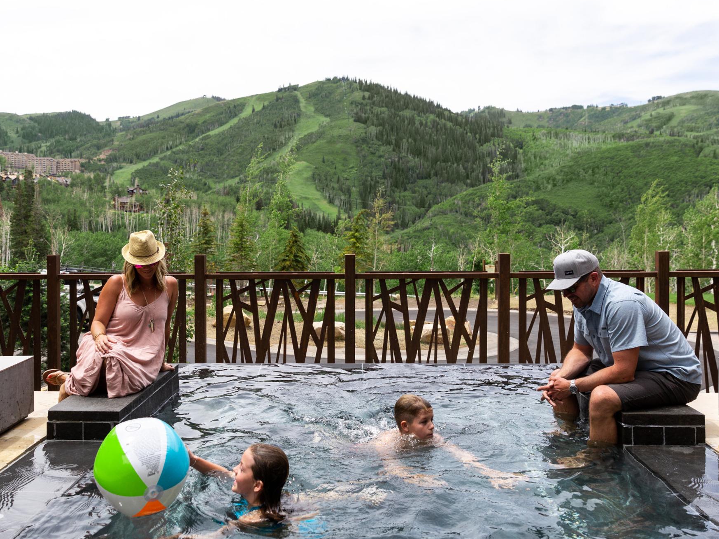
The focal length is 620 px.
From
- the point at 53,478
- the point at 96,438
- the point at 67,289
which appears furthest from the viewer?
the point at 67,289

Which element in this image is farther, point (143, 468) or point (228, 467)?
point (228, 467)

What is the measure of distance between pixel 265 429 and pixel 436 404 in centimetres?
133

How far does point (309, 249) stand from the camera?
43.3 meters

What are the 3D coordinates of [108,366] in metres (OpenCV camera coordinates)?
(-1.67, 0.65, 4.20)

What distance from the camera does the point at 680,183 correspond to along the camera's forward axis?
6924cm

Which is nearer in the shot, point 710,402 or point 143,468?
point 143,468

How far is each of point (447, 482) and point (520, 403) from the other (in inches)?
61.7

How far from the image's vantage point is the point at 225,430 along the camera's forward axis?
13.8ft

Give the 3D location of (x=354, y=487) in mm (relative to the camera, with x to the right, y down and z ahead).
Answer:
(-23, 1144, 3262)

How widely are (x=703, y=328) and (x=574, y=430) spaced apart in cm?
310

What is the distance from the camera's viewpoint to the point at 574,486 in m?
3.17

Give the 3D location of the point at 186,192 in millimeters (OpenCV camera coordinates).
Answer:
(-5682, -2521, 20638)

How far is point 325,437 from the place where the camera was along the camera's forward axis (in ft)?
13.6

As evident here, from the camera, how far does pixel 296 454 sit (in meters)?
3.80

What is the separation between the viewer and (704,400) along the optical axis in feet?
15.8

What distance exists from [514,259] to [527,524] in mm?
35052

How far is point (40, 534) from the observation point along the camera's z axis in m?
2.58

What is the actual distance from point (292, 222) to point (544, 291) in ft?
150

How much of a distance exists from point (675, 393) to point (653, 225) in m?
39.0

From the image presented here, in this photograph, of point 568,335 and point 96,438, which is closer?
point 96,438

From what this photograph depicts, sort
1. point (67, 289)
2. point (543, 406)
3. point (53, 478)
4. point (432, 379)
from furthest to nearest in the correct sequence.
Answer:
point (67, 289) → point (432, 379) → point (543, 406) → point (53, 478)

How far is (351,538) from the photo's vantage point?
2639 millimetres
